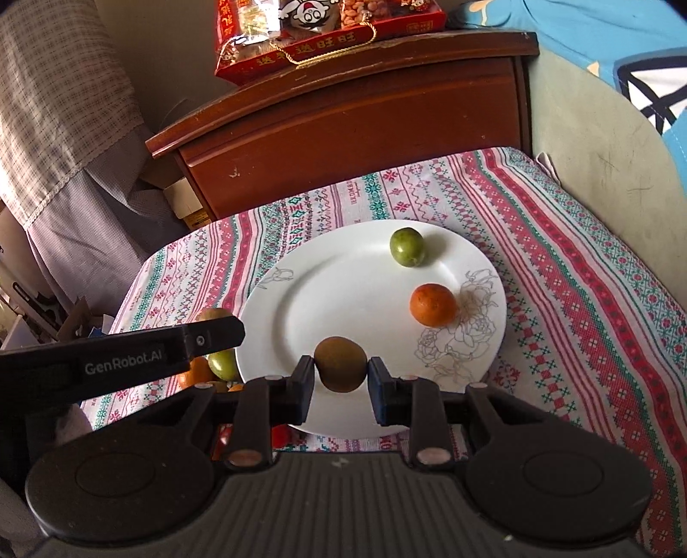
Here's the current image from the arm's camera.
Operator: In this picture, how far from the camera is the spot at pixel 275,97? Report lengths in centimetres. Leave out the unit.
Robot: 29.8
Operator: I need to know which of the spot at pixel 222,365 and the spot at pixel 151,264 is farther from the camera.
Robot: spot at pixel 151,264
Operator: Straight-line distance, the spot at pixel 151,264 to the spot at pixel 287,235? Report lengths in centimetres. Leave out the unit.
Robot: 22.8
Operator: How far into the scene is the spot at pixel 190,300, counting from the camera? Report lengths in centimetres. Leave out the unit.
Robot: 33.8
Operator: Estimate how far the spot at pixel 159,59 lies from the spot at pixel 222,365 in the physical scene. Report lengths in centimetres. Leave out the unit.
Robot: 79.9
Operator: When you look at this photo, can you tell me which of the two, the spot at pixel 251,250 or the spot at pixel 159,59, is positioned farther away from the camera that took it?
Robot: spot at pixel 159,59
